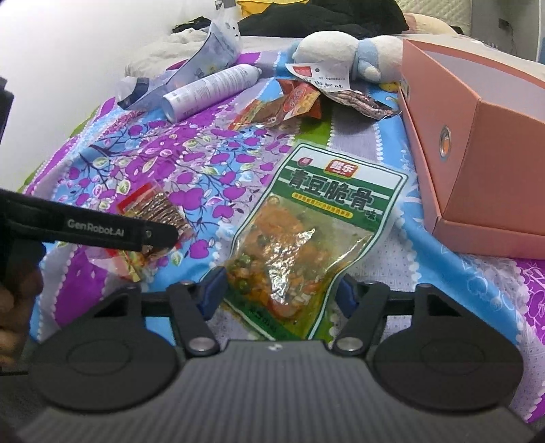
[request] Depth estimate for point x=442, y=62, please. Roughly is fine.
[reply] 283 mm.
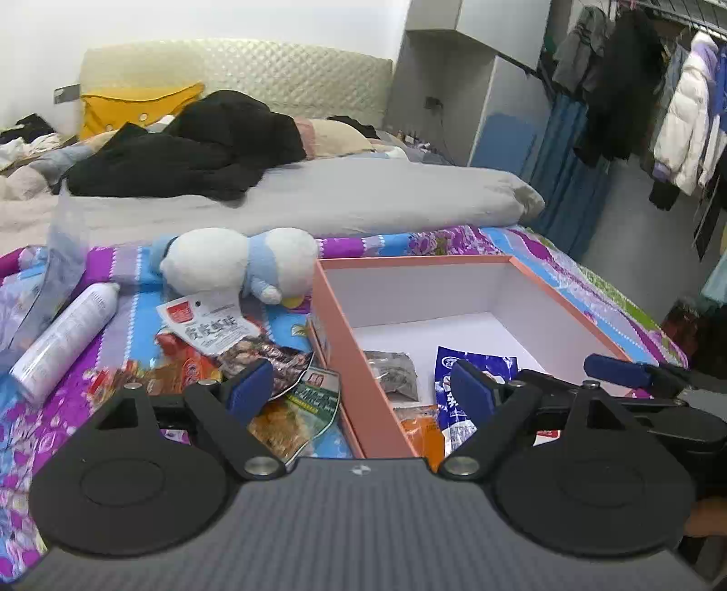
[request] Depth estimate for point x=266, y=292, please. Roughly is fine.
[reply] 448 mm.
